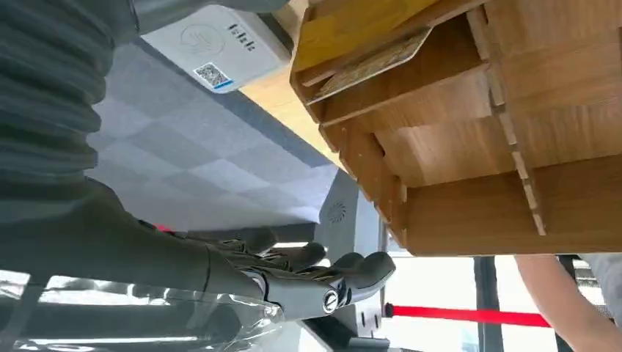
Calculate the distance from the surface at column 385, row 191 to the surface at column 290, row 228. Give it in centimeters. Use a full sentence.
The direct distance between the surface at column 385, row 191 and the surface at column 290, row 228 works out to 293.5 cm.
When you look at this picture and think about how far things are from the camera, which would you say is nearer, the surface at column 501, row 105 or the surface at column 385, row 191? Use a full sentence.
Looking at the surface at column 501, row 105 and the surface at column 385, row 191, the camera sits closer to the surface at column 501, row 105.
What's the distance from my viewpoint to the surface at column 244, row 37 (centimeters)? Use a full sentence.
The camera depth at the surface at column 244, row 37 is 21.6 cm.
